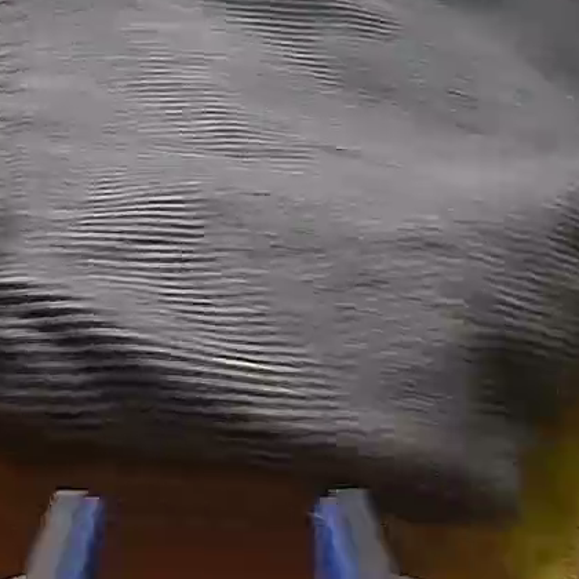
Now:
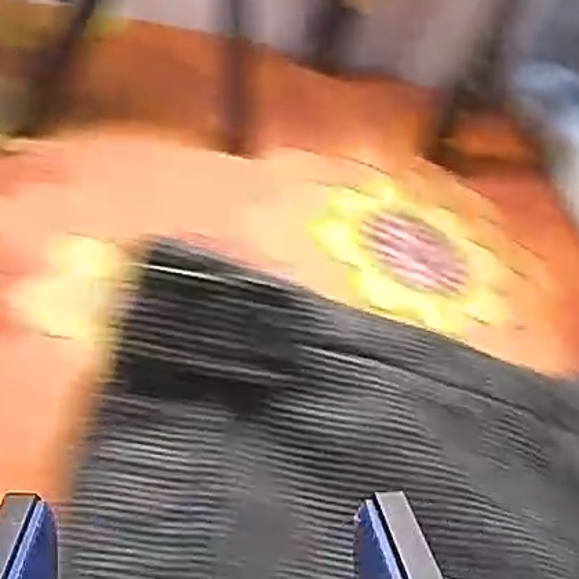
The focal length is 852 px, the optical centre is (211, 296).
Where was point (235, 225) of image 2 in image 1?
out of view
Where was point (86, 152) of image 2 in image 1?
out of view
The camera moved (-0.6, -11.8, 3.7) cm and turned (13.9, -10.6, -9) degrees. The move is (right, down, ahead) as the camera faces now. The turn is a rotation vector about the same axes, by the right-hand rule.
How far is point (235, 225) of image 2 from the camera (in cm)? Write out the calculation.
In image 1: out of view, so can't triangulate
Depth by eye ~ 37.5 cm
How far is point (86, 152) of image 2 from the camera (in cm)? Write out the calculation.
In image 1: out of view, so can't triangulate
Depth by eye ~ 38.4 cm
